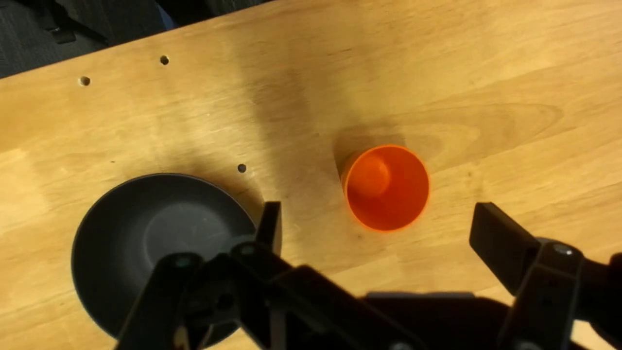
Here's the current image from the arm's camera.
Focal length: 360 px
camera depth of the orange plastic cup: 38.8cm.
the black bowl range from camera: 36.0cm.
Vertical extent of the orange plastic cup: 6.3cm.
